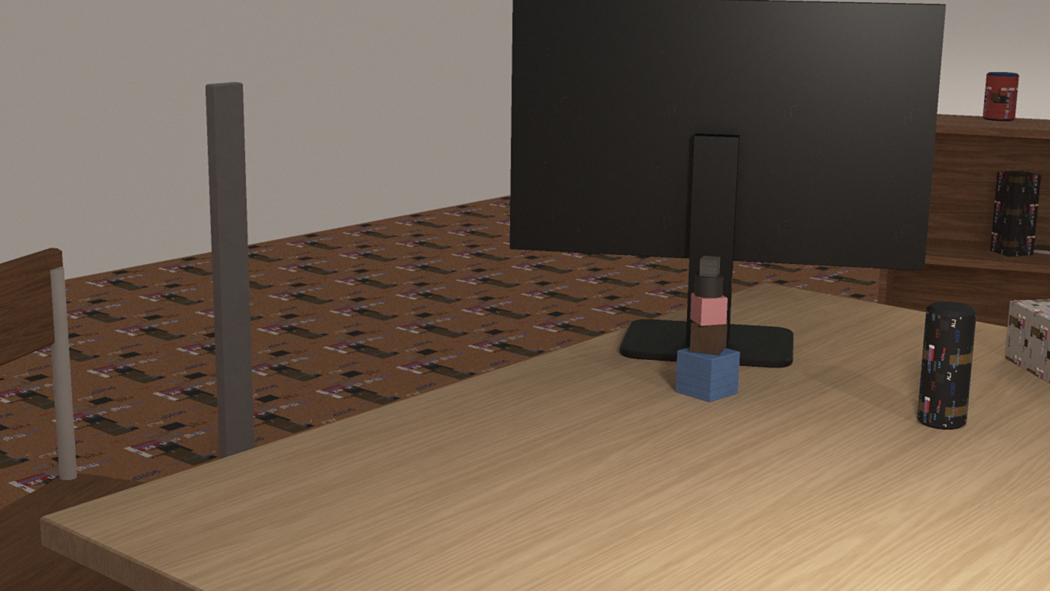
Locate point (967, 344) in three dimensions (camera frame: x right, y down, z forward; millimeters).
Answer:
(479, 53, 1586)

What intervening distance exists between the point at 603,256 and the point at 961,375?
478.9cm

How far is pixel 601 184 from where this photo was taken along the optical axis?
189.7 centimetres

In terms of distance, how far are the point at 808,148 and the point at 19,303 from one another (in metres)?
1.252

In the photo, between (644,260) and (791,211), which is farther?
(644,260)

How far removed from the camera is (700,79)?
6.046 feet

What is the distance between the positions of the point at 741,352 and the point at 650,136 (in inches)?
11.75

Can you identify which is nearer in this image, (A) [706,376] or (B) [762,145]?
(A) [706,376]

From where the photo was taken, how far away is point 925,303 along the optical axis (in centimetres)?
369.8

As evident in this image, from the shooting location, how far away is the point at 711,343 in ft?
5.565

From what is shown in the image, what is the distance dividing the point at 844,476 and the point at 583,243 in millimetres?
573

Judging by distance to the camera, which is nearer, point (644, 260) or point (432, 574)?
point (432, 574)

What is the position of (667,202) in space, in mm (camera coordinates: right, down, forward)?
(183, -120, 1887)

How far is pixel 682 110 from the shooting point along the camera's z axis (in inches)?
73.07

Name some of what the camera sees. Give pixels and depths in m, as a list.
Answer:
- cylinder [709,286]: 1.681 m

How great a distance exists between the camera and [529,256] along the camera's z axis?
6.351 metres

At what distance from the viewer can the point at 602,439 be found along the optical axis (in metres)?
1.561

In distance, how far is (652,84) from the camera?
6.087 feet
